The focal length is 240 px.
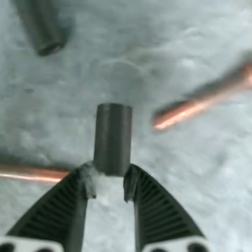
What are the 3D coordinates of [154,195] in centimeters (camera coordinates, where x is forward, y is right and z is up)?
(10.1, 1.2, -3.0)

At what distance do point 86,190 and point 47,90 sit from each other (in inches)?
2.64

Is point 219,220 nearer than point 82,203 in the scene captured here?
No

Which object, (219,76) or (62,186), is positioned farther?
(219,76)

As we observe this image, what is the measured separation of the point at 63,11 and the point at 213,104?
105mm

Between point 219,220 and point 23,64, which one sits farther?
point 219,220

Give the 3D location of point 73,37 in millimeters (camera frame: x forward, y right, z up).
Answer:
(137, -30, 51)

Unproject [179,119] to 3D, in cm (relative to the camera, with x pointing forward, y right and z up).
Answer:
(14.5, 3.3, 0.4)

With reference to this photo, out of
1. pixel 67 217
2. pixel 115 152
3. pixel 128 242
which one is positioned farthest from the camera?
pixel 128 242

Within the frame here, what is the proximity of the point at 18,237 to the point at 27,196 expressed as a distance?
80 millimetres

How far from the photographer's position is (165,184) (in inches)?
6.06

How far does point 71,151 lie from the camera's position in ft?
0.48

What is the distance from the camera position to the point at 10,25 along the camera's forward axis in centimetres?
13.3

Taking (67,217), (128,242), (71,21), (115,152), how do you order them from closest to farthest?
(67,217)
(115,152)
(71,21)
(128,242)

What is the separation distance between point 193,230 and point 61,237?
0.147 ft

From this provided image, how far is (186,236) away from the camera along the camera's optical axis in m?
0.08

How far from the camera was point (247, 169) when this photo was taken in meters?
0.16

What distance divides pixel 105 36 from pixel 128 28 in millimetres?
14

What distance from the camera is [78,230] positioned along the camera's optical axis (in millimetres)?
89

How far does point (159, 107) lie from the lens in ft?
0.48

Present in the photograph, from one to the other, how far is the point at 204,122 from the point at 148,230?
8.8cm

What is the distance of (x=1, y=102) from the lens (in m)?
0.14

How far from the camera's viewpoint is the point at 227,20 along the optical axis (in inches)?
5.67
